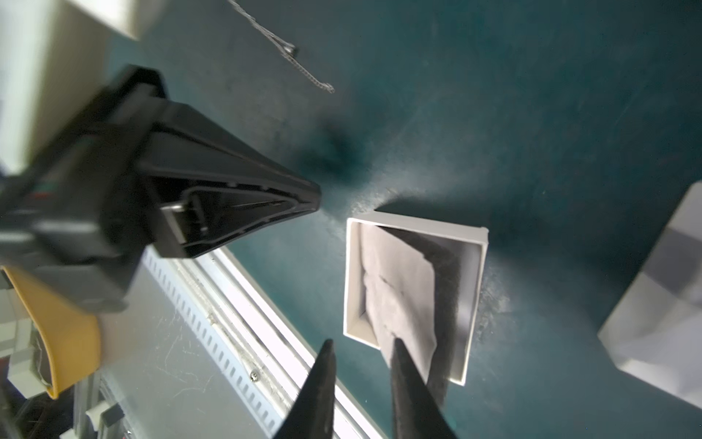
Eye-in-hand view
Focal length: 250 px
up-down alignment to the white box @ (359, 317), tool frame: Down by 4.3 centimeters.
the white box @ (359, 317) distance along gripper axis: 5.6 centimeters.
